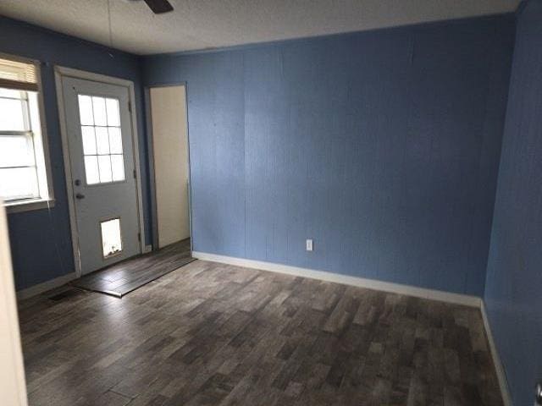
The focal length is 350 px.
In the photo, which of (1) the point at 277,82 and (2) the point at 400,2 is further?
(1) the point at 277,82

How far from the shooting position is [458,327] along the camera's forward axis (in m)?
2.85

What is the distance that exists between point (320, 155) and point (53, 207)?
9.01ft

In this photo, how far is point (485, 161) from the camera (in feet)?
9.78

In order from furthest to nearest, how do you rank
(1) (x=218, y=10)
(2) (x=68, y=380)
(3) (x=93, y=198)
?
(3) (x=93, y=198) > (1) (x=218, y=10) > (2) (x=68, y=380)

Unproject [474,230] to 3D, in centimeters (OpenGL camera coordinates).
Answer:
(181, -24, -310)

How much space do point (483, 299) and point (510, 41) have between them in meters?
2.18

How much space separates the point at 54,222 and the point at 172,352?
200cm

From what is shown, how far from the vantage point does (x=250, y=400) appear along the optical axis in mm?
2053

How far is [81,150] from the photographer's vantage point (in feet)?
12.2

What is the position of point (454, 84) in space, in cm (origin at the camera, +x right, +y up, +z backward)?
(157, 102, -299)

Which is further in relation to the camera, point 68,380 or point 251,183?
point 251,183

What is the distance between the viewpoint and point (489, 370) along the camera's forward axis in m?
2.32

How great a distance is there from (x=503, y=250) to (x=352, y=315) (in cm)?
127

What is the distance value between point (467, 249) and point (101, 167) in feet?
12.8

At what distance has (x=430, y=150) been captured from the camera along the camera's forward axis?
3.15 m

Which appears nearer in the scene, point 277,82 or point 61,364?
point 61,364

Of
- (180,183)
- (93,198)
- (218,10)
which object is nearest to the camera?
(218,10)

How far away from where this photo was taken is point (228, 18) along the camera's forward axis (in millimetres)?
2891

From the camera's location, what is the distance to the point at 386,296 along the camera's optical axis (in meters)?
3.42

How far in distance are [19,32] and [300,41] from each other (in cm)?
256

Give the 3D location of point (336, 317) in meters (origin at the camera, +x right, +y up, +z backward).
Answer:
(0.57, -0.99, -3.02)

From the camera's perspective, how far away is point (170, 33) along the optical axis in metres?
3.34
